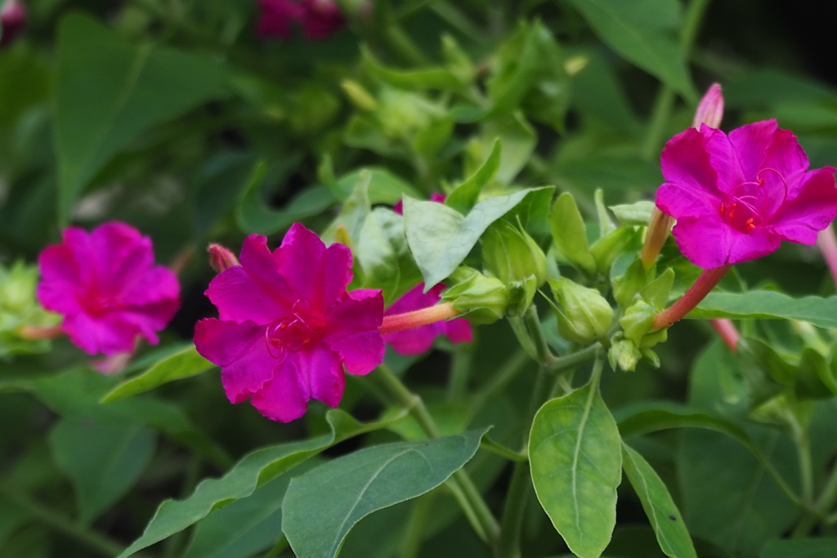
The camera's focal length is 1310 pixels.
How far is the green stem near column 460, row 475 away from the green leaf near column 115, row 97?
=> 137 millimetres
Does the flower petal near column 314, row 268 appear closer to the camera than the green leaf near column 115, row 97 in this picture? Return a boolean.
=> True
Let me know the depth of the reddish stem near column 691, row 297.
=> 190 millimetres
